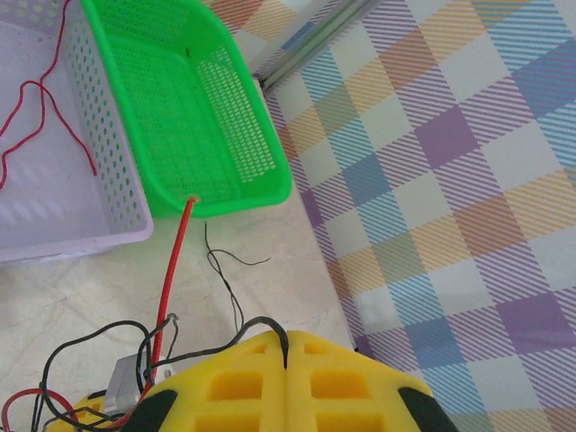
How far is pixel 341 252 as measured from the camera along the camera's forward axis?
79.3 centimetres

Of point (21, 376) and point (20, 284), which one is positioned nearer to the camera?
point (21, 376)

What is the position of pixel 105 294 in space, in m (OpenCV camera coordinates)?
(-0.200, 0.087, 0.395)

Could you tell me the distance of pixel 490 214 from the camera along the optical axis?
60.9 centimetres

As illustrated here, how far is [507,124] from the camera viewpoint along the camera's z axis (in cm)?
58.8

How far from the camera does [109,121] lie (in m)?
0.409

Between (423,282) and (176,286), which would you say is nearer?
(176,286)

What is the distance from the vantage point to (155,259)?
1.499 feet

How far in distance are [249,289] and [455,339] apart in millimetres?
404

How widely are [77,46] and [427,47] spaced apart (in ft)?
1.914

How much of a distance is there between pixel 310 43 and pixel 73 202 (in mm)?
613

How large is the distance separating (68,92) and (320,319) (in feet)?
1.745

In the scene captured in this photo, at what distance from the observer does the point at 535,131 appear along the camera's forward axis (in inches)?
22.22

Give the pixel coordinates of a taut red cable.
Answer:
[174,261]

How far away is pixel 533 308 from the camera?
57.8 centimetres

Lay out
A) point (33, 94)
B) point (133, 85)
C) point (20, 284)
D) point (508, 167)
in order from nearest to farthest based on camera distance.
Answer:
1. point (20, 284)
2. point (33, 94)
3. point (133, 85)
4. point (508, 167)

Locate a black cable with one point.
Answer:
[256, 322]

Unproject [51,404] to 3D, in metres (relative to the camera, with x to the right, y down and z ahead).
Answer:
(-0.198, 0.161, 0.300)

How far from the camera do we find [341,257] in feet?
2.604
